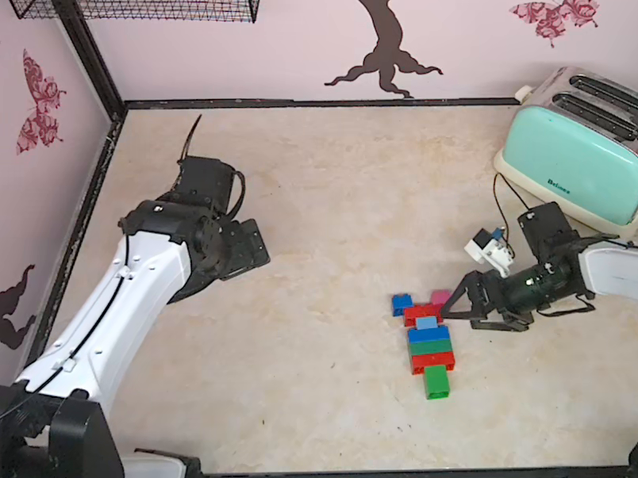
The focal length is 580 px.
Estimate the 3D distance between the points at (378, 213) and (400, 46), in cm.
36.0
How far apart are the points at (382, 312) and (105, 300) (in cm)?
52.1
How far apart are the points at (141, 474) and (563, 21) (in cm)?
103.5
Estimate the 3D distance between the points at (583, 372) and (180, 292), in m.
0.61
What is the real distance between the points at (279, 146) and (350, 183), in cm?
17.2
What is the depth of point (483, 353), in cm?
89.5
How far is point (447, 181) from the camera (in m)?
1.11
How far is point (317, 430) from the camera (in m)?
0.83
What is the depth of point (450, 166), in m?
1.13
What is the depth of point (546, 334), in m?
0.92
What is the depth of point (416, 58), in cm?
121.3
